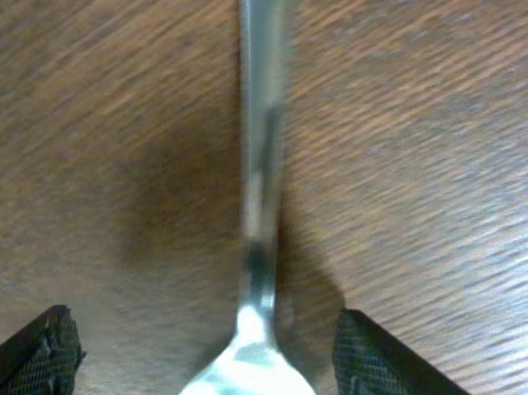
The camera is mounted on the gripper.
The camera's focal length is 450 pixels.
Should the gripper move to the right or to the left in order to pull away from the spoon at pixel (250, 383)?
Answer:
Left.
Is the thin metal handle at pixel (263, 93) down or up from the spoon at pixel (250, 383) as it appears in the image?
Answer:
Up.
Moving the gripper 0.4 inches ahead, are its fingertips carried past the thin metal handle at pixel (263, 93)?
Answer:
No.
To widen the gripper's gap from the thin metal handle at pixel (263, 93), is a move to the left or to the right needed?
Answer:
Left.
